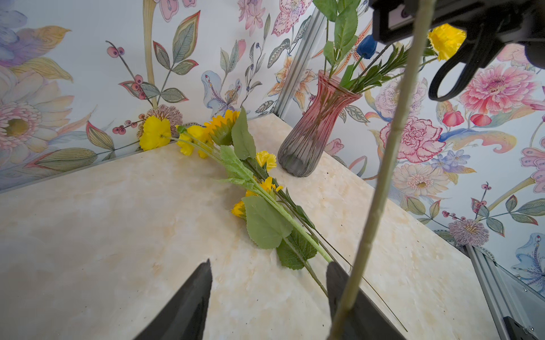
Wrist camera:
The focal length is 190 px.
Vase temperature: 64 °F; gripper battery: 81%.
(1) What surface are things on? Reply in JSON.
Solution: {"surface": "pale beige tabletop", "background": "floral-patterned panels"}
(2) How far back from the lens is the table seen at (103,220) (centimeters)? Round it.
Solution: 25 centimetres
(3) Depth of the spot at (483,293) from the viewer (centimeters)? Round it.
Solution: 44 centimetres
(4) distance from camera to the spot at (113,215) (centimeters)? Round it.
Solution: 25 centimetres
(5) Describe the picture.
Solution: Yellow flowers with long green stems lie on a pale surface near a reddish ribbed vase holding more stems, with floral-patterned panels behind and dark gripper fingers at the bottom edge.
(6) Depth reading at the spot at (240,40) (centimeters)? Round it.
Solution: 41 centimetres
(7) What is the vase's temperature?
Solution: 64 °F
